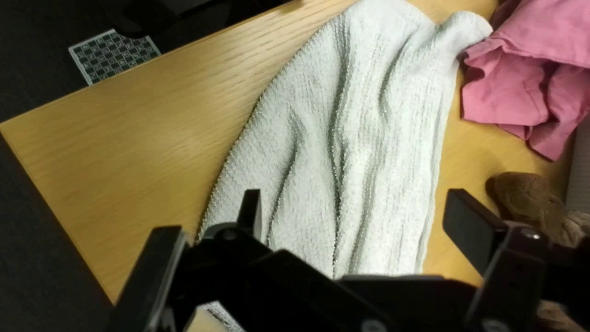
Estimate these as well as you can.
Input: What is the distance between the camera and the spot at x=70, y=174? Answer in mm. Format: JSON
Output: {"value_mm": 249}
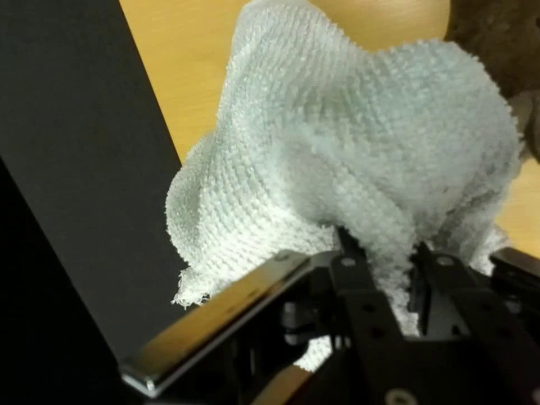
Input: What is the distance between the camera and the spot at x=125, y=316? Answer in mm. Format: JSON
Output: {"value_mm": 2090}
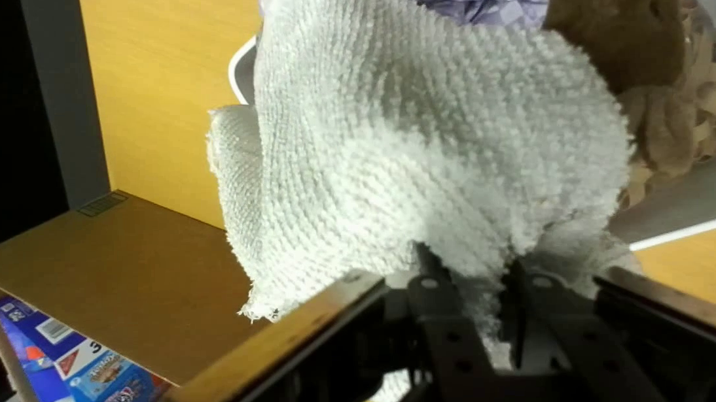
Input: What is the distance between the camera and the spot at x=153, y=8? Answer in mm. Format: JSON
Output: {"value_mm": 655}
